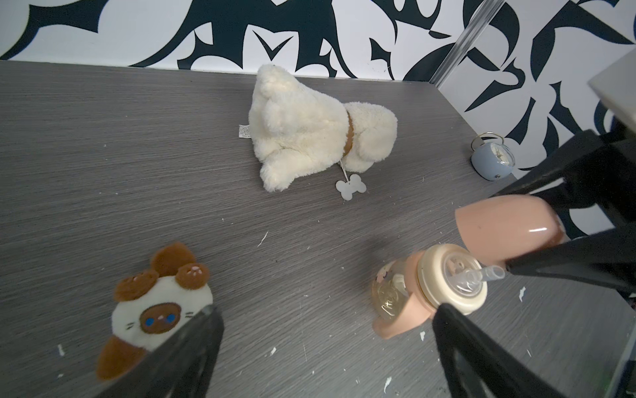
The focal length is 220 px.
Expressed in the hand's own frame, the displacement to the cream plush dog at 308,130 is 0.021 m left, 0.022 m up and 0.235 m forward.
The Euclidean distance from the gripper fingertips to the small brown-and-white plush toy at 160,297 is 0.177 m.
The axial distance from the jaws to the baby bottle is 0.081 m.
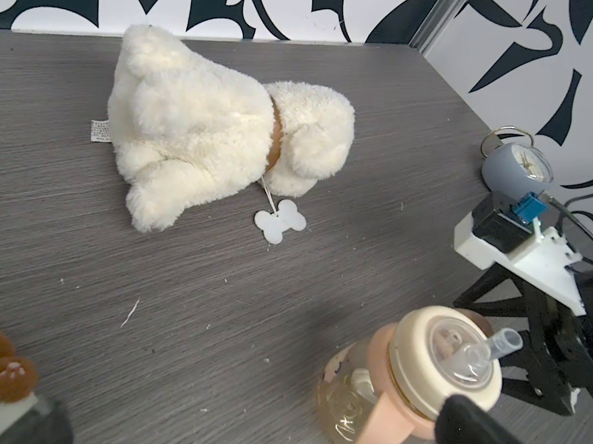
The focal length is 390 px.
The Euclidean distance from the gripper fingertips to the cream plush dog is 0.245 m.
The axial distance from the jaws to the baby bottle is 0.088 m.
